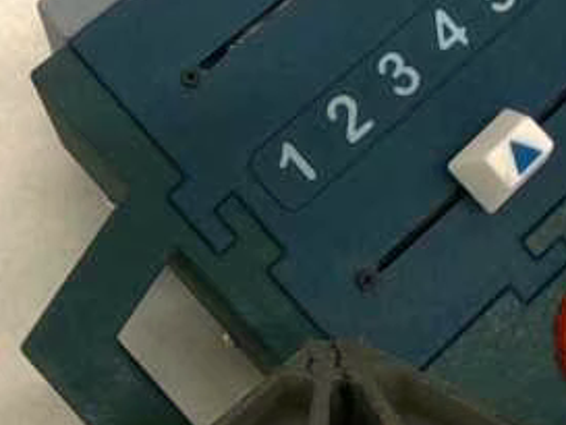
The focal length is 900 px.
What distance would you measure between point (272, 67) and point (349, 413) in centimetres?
8.9

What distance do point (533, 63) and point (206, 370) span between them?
13.1 cm

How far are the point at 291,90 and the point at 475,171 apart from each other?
1.66 inches

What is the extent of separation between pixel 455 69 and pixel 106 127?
3.01 inches

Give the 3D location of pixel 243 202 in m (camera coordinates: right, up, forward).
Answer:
(-0.008, 0.002, 0.186)

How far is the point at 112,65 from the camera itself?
0.609 feet

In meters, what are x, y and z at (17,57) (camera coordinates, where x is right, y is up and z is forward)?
(-0.079, 0.046, 0.267)

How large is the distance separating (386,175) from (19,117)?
0.125m

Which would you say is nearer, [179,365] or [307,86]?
[307,86]

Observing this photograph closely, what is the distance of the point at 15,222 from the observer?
262 millimetres

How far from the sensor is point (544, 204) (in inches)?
7.78

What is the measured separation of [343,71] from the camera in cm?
19.4

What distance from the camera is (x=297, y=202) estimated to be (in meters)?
0.188

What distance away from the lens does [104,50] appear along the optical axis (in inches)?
7.31

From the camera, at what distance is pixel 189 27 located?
0.622 ft

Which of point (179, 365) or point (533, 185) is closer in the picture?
point (533, 185)

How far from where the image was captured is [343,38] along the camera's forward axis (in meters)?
0.195

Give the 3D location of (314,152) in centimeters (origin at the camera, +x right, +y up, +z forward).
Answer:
(0.6, 1.3, 19.0)

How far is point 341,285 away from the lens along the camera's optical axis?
0.615 feet
